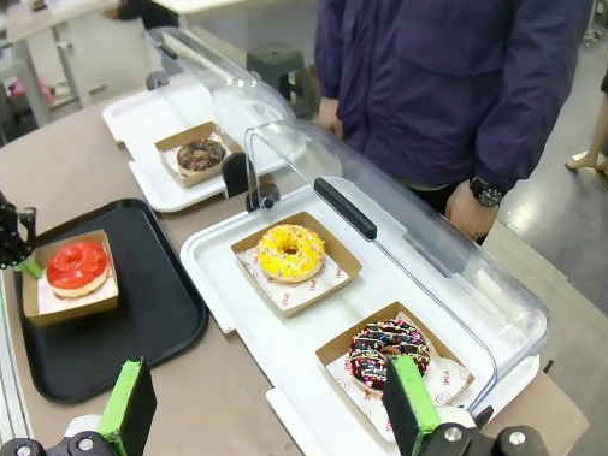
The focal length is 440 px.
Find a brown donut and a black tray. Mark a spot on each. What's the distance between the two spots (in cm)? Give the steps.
Brown donut: pixel (198, 155), depth ≈ 77.8 cm
Black tray: pixel (158, 318), depth ≈ 56.8 cm
Gap in the image plane ≈ 25.7 cm
Depth gap = 77.8 - 56.8 = 21.0 cm
Distance = √(gap in the image plane² + depth gap²) = √(25.7² + 21.0²) = 33.2 cm
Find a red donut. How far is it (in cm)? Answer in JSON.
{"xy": [77, 268], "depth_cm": 54.6}
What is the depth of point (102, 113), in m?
0.932
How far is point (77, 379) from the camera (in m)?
0.502
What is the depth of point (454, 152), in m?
0.666
